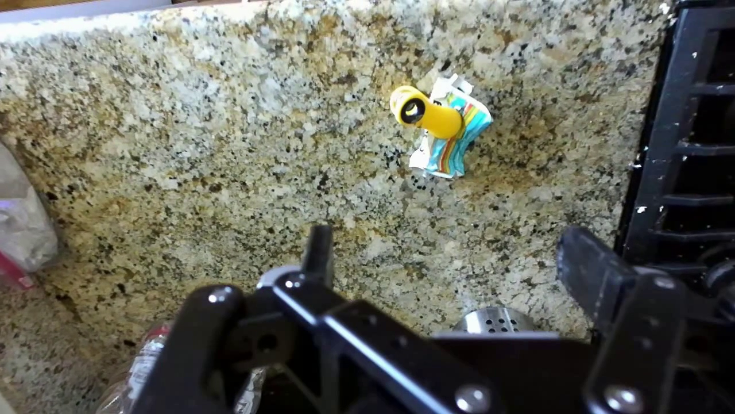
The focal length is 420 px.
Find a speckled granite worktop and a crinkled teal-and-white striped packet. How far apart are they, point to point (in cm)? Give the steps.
Speckled granite worktop: pixel (229, 144), depth ≈ 45.5 cm
Crinkled teal-and-white striped packet: pixel (451, 154), depth ≈ 43.9 cm
Offset in the image plane ≈ 23.6 cm
Depth offset = 45.5 - 43.9 = 1.6 cm
Total distance = √(offset in the image plane² + depth offset²) = √(23.6² + 1.6²) = 23.7 cm
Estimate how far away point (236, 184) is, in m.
0.479
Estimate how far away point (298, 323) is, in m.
0.104
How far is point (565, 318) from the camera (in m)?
0.557
